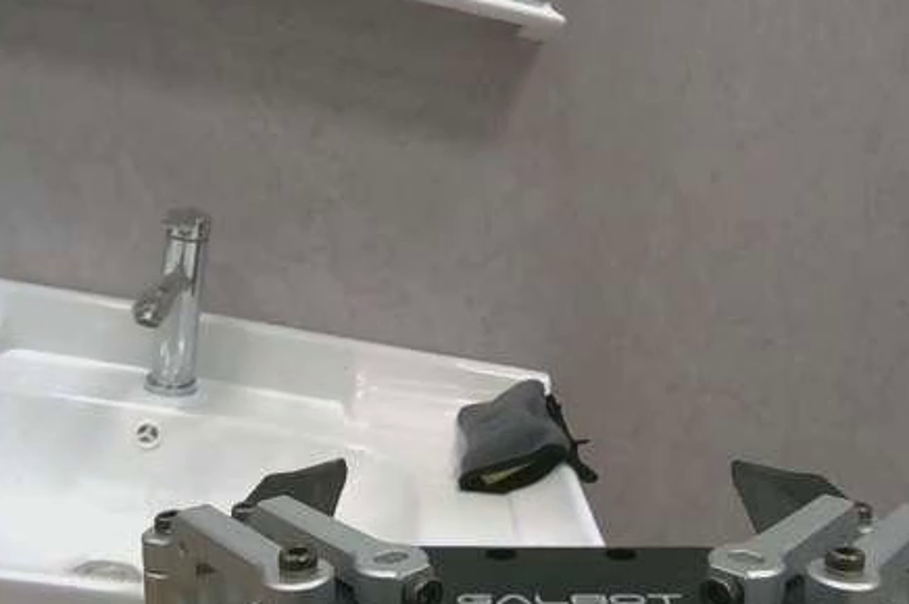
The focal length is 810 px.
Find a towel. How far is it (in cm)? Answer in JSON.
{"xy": [516, 440], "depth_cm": 75.8}
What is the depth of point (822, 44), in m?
0.882
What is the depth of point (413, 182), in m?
0.882
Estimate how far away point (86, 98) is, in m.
0.833
